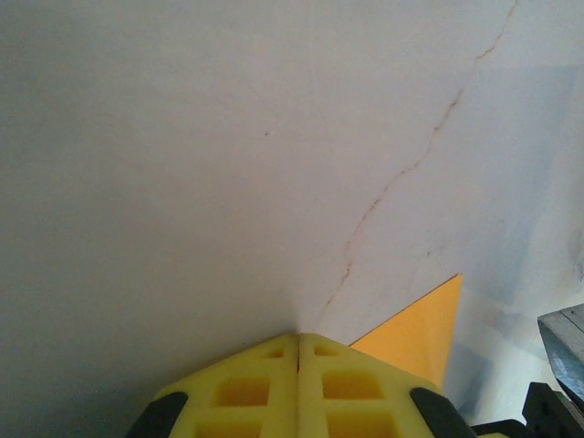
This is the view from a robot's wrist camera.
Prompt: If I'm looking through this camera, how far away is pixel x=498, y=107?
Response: 12.9 centimeters.

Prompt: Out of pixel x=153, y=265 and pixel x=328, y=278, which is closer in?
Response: Pixel x=153, y=265.

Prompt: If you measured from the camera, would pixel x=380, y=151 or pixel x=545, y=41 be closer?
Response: Pixel x=380, y=151.

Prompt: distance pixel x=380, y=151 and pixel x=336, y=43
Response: 3.0 centimeters.

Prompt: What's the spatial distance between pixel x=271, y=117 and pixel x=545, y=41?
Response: 13.5 centimeters.

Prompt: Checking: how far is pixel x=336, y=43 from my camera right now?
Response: 7.4 centimeters.

